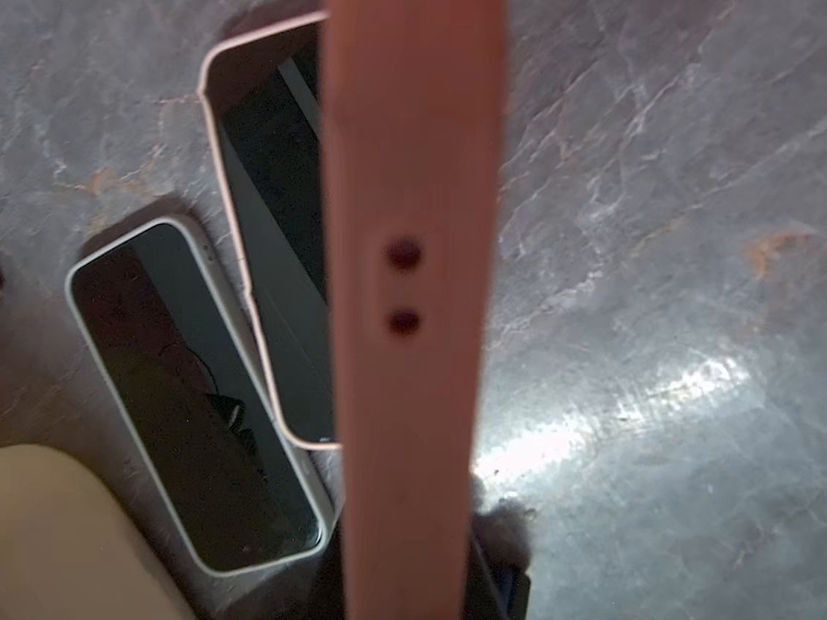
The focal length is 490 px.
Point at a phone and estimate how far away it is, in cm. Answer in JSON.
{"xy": [157, 314], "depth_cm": 21.4}
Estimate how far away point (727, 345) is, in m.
0.166
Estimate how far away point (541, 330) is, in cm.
18.1
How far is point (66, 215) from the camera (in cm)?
22.6
